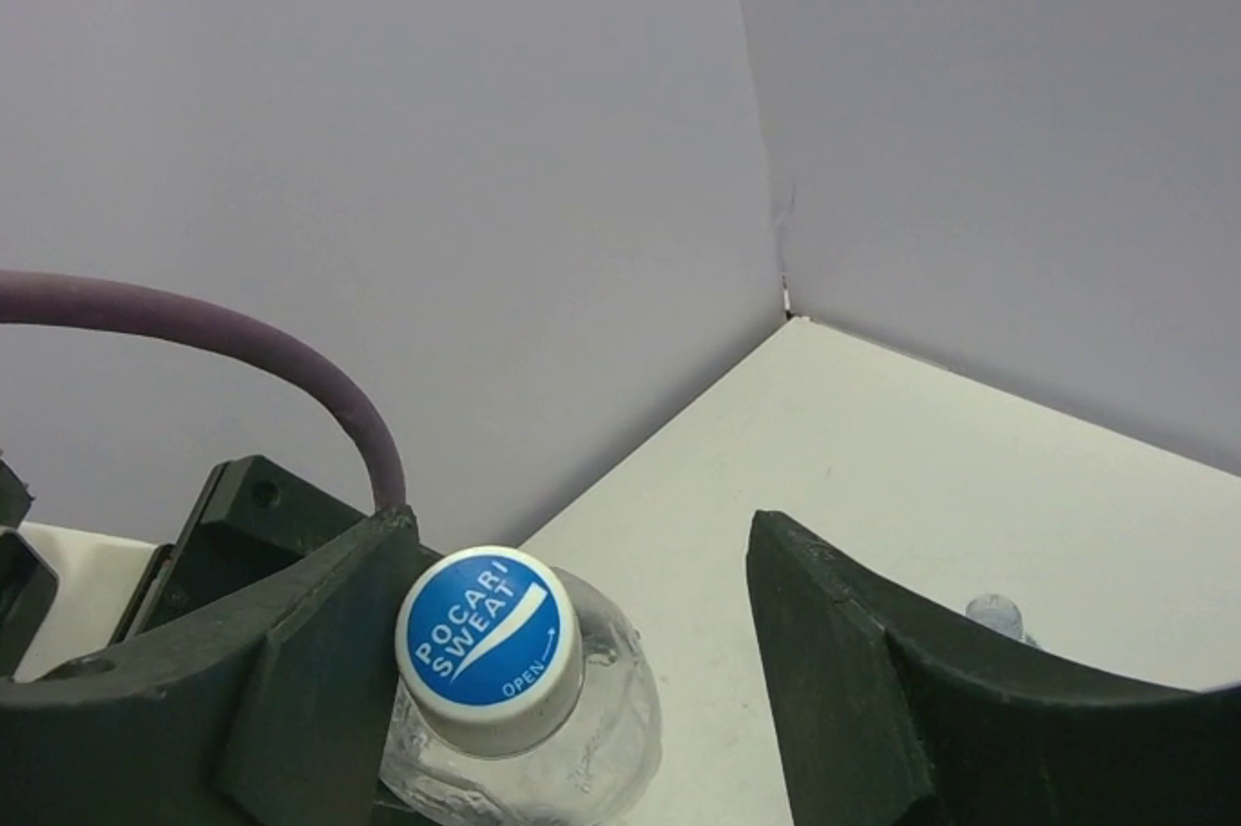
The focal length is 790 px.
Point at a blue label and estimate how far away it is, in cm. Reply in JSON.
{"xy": [481, 634], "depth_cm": 12.5}
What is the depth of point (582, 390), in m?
0.81
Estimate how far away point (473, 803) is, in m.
0.17
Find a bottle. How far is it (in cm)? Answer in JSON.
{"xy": [524, 729], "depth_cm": 12.5}
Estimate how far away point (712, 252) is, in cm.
85.1
